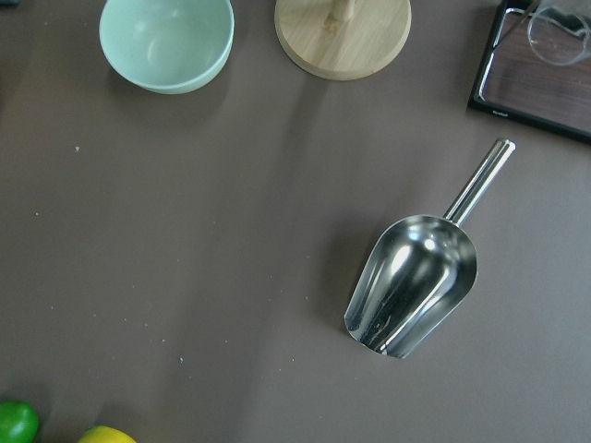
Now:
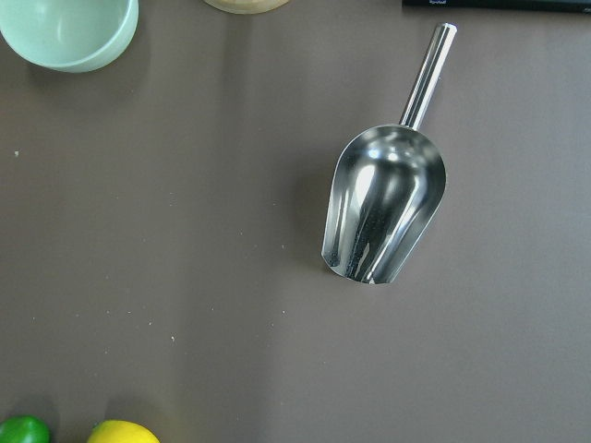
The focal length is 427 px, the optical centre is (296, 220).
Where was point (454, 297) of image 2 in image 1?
[455, 386]
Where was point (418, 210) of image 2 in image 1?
[443, 299]
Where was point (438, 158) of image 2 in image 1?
[472, 258]
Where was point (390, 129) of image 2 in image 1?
[434, 219]
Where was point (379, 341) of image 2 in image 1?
[376, 410]
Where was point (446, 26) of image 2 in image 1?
[506, 142]
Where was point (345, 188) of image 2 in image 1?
[380, 261]
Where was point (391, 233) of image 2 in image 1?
[412, 312]
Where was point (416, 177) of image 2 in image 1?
[447, 267]
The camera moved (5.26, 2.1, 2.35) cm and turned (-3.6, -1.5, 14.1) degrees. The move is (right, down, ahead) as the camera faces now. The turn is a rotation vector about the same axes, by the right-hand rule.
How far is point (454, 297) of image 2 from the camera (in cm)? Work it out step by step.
Same point in image 1: (455, 386)
Lens distortion: small
Without the rotation = (455, 386) rotated by (3.6, 1.5, -14.1) degrees = (497, 313)
Shift in x = 497 − 454 = 43 px
Pixels from centre = 497 − 296 = 201 px
Depth = (focal length × move right − pixels from centre × move ahead) / shift = (427 × 5.26 − 201 × 2.35) / 43 = (2246.02 − 472.35) / 43 = 1773.67 / 43 = 41.2 cm
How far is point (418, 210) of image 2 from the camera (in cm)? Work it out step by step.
Same point in image 1: (443, 299)
Lens distortion: small
Without the rotation = (443, 299) rotated by (3.6, 1.5, -14.1) degrees = (466, 233)
Shift in x = 466 − 418 = 48 px
Pixels from centre = 466 − 296 = 170 px
Depth = (focal length × move right − pixels from centre × move ahead) / shift = (427 × 5.26 − 170 × 2.35) / 48 = (2246.02 − 399.5) / 48 = 1846.52 / 48 = 38.5 cm
